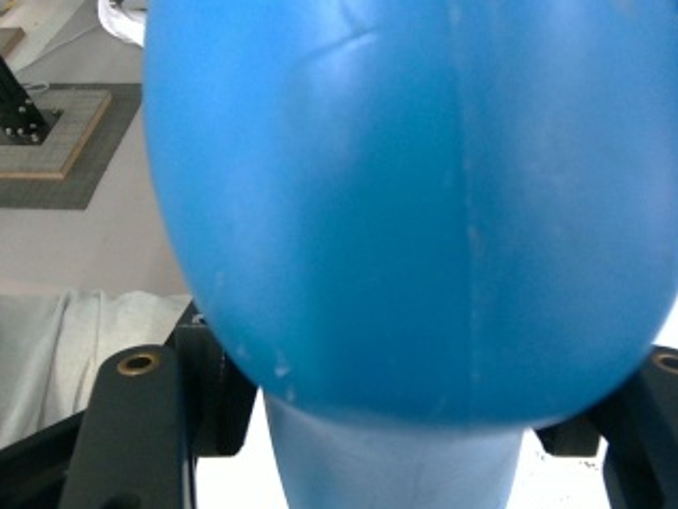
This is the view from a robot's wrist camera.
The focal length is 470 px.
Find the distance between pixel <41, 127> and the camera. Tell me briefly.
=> Roughly 137.2 cm.
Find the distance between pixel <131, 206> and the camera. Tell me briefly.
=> Roughly 123.2 cm.
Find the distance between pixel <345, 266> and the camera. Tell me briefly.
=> Roughly 4.8 cm.
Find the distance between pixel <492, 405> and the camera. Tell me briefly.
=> Roughly 5.4 cm.
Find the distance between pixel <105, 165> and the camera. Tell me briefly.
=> Roughly 133.0 cm.
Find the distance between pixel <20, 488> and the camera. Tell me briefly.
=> Roughly 6.3 cm.
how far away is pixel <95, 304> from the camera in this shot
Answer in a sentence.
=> I'd say 45.5 cm.
